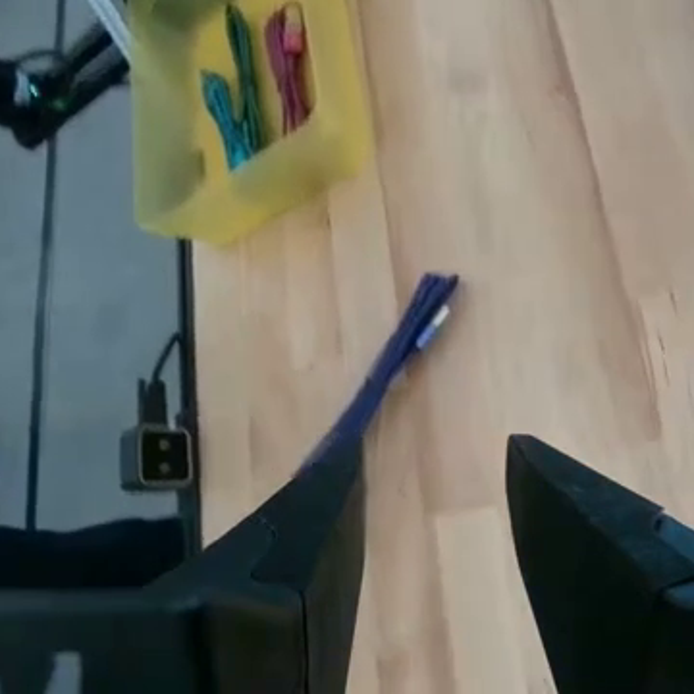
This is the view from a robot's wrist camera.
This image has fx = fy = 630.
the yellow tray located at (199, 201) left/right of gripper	left
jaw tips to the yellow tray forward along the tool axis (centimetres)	36.5
